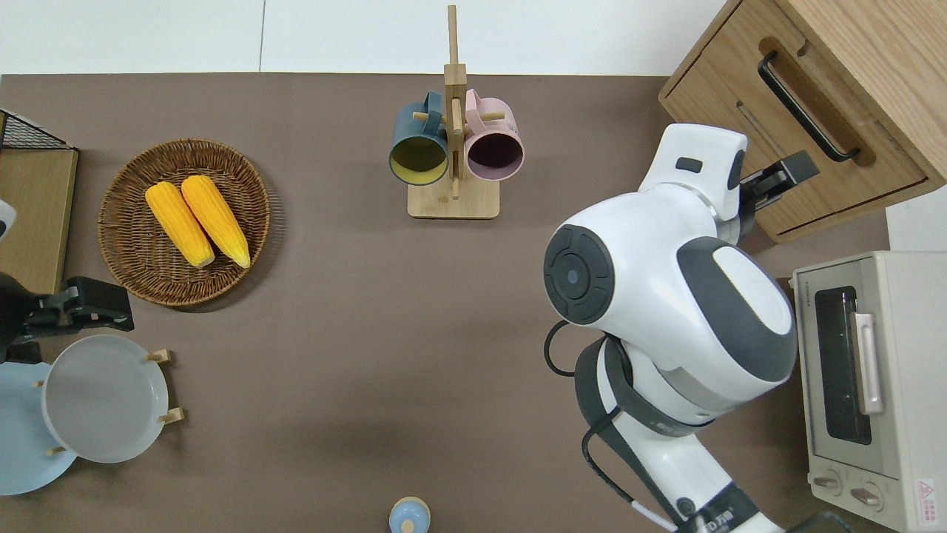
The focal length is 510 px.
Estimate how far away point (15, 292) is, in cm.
40.1
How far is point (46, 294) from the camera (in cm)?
42.9
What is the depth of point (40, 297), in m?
0.425
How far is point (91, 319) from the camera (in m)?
0.467
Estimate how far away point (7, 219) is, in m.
0.364
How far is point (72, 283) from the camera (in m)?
0.430
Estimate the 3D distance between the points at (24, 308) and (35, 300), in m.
0.015
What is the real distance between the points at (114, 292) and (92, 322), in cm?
3.2
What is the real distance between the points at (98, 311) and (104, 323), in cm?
3.3
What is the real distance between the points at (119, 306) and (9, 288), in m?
0.085
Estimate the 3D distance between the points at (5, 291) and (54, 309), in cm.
4.2
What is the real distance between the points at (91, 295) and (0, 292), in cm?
6.1
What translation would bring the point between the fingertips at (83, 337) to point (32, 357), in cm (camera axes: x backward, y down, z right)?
1.7, 1.8, -3.7
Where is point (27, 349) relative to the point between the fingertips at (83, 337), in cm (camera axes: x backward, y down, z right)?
1.9, 1.0, -4.0
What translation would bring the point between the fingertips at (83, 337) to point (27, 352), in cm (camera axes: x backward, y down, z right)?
2.0, 1.2, -3.8
